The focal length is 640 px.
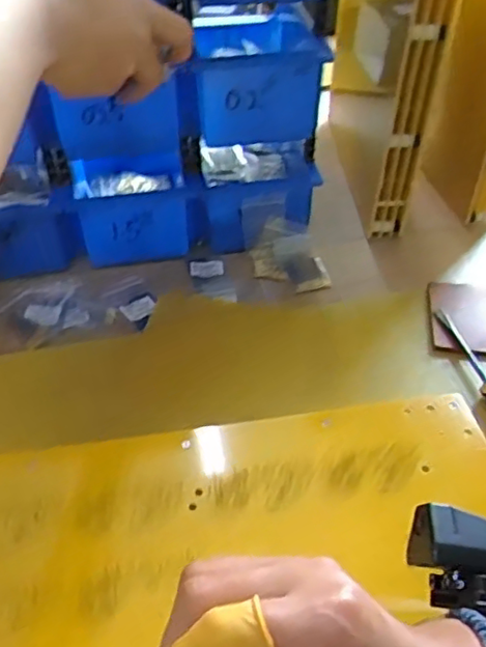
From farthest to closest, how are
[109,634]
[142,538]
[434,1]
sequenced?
[434,1]
[142,538]
[109,634]

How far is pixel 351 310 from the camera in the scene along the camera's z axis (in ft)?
1.874

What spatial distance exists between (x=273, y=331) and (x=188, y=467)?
7.19 inches

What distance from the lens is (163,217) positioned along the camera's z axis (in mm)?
576

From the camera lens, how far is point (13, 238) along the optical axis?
21.93 inches

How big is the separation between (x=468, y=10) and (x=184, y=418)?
491 mm

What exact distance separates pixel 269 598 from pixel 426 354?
0.347m

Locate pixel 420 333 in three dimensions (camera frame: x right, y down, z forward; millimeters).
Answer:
(151, 9, 538)

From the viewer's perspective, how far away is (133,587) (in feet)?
1.099

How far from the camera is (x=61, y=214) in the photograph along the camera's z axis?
1.770 ft

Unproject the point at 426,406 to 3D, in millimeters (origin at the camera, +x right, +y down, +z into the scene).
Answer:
(129, 59, 441)

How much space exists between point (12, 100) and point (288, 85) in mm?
286

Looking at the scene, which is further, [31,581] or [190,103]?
[190,103]

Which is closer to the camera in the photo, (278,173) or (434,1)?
(434,1)

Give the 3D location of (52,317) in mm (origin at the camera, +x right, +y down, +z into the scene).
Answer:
(-162, -5, 548)

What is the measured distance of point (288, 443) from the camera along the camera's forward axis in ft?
1.342

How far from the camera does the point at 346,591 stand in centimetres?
22.0

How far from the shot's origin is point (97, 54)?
368mm

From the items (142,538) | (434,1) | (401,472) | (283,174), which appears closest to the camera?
(142,538)

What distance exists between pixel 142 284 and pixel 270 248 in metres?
0.127

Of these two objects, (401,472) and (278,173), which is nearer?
(401,472)

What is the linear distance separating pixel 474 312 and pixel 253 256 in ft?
0.686

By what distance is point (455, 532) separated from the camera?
0.297 meters
